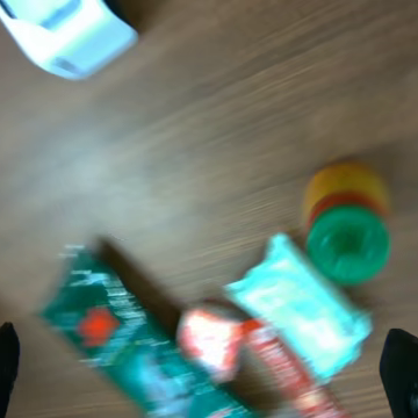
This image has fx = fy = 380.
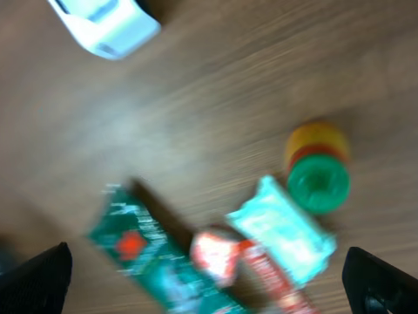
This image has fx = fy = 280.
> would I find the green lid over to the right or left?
Right.
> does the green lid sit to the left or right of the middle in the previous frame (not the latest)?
Right.
